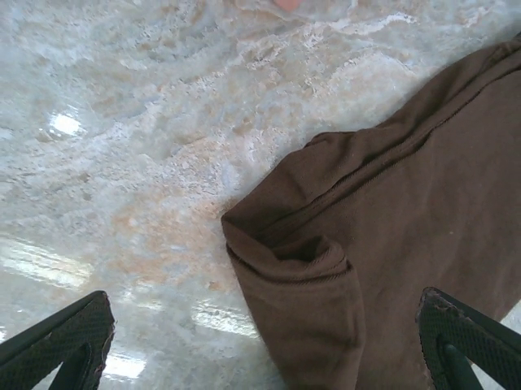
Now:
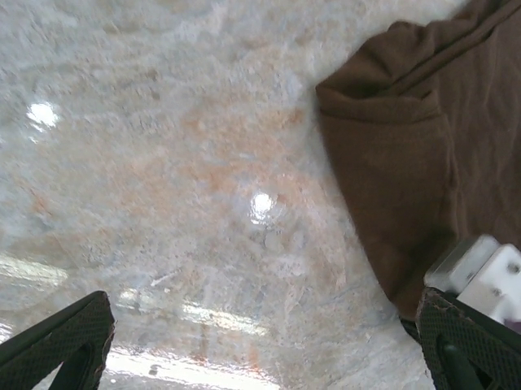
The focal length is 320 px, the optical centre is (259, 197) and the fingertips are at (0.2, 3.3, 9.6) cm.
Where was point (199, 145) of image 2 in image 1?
[130, 240]
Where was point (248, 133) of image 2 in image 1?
[180, 225]
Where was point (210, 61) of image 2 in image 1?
[142, 159]
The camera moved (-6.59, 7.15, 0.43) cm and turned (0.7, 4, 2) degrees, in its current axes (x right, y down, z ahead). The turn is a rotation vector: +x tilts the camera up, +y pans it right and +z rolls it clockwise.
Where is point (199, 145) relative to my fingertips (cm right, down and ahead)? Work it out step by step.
Same point in image 1: (130, 240)
Lens distortion: small
Corrected for the turn = (130, 240) rotated by (-0.7, -4, -2) degrees = (105, 250)
Parallax in y = 250 − 145 = 105 px
Pixels from centre = 250 − 197 = 53 px
Depth = (focal length × move down − pixels from centre × move ahead) ÷ parallax = (320 × 7.15 − 53 × 0.43) ÷ 105 = (2288 − 22.79) ÷ 105 = 2265.21 ÷ 105 = 21.6 cm
Right of the camera = (x − centre x) × depth ÷ focal length = (199 − 259) × 21.6 ÷ 320 = -4.0 cm
Down from the camera = (y − centre y) × depth ÷ focal length = (145 − 197) × 21.6 ÷ 320 = -3.5 cm
From the fingertips = (right, down, depth) − fingertips = (-4.0, -3.5, 21.6) − (0.2, 3.3, 9.6) = (-4.2, -6.8, 12.0) cm
Between the fingers? no
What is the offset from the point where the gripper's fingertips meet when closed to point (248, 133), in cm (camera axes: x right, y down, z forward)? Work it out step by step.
Same point in image 1: (180, 225)
Lens distortion: small
Corrected for the turn = (180, 225) rotated by (-0.7, -4, -2) degrees = (157, 233)
Parallax in y = 233 − 133 = 100 px
Pixels from centre = 233 − 197 = 36 px
Depth = (focal length × move down − pixels from centre × move ahead) ÷ parallax = (320 × 7.15 − 36 × 0.43) ÷ 100 = (2288 − 15.48) ÷ 100 = 2272.52 ÷ 100 = 22.7 cm
Right of the camera = (x − centre x) × depth ÷ focal length = (248 − 259) × 22.7 ÷ 320 = -0.8 cm
Down from the camera = (y − centre y) × depth ÷ focal length = (133 − 197) × 22.7 ÷ 320 = -4.5 cm
From the fingertips = (right, down, depth) − fingertips = (-0.8, -4.5, 22.7) − (0.2, 3.3, 9.6) = (-1.0, -7.8, 13.1) cm
Between the fingers? no
